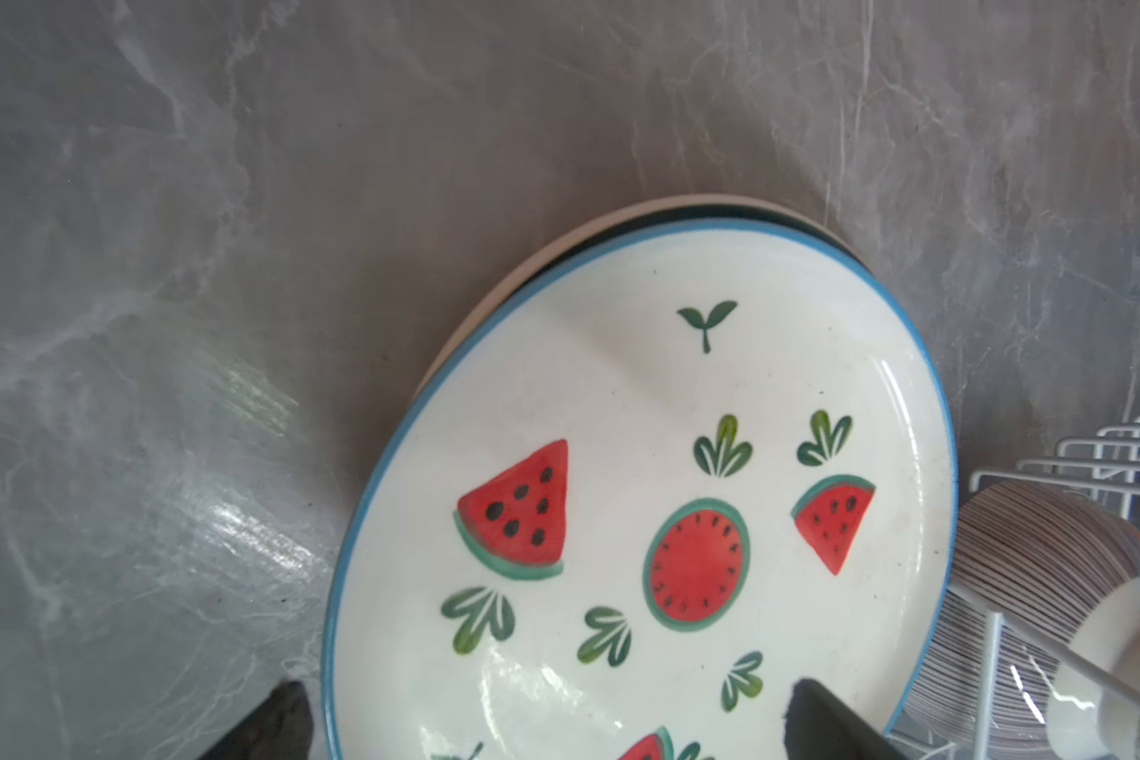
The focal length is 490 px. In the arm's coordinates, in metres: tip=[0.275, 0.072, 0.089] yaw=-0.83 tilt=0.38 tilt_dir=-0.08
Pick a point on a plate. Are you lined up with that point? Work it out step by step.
Plate: at (655, 518)
Going straight down, the gripper lands at: (504, 595)
Error right in the image ≈ 0.046 m
Error up in the image ≈ 0.015 m
Image right, in the arm's axes = (cos(yaw), sin(yaw)) = (cos(-0.83), sin(-0.83)) = (0.675, -0.738)
Image up, in the arm's axes = (-sin(yaw), cos(yaw)) = (0.738, 0.675)
Move = error right × image right + error up × image up = 0.046 × (0.675, -0.738) + 0.015 × (0.738, 0.675) = (0.042, -0.024) m
Target = tip + move = (0.275, 0.072) + (0.042, -0.024) = (0.317, 0.048) m
Length of the move = √(0.042² + (-0.024)²) = 0.048 m
Lined up (within 0.02 m)? 0.048 ≥ 0.02, so no
